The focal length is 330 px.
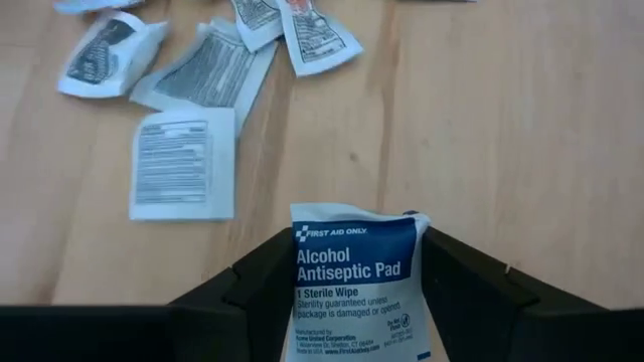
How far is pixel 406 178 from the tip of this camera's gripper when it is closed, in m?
0.04

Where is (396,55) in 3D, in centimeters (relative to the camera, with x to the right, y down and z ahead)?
(3.3, -5.7, 15.0)

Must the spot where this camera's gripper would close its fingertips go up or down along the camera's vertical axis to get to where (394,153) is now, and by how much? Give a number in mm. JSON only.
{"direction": "up", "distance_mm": 30}

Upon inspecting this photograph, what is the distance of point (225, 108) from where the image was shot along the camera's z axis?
0.15 meters

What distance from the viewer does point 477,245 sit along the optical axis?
13.1 cm

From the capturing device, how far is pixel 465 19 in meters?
0.15

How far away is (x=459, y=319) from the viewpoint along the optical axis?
0.08m

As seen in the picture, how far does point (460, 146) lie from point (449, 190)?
0.065 ft

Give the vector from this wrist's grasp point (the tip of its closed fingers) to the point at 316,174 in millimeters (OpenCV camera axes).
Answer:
(-14, -21, 33)

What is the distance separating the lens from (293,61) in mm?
148

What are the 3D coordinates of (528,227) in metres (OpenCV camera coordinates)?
(0.081, 0.019, 0.130)

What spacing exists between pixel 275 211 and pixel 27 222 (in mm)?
117

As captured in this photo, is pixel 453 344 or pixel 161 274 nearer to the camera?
pixel 453 344

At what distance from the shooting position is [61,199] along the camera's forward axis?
15.1cm

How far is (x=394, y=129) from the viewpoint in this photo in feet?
0.47

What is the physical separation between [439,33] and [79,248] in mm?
190

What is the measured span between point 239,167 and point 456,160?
0.308 feet

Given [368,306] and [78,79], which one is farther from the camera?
[78,79]

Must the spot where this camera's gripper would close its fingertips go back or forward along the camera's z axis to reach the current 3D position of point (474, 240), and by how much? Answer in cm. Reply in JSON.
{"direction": "forward", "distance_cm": 2.2}

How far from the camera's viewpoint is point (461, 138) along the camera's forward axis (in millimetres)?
140

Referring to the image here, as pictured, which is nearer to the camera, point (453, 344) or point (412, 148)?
point (453, 344)

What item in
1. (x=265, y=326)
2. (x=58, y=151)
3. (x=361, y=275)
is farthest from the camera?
(x=58, y=151)

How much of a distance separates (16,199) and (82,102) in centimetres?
5.5

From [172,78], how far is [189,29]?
0.097 feet

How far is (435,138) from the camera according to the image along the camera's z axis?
0.14 meters

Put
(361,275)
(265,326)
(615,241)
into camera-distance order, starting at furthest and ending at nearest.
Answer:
(615,241) > (361,275) > (265,326)

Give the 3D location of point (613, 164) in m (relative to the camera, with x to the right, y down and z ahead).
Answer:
(0.117, -0.007, 0.132)
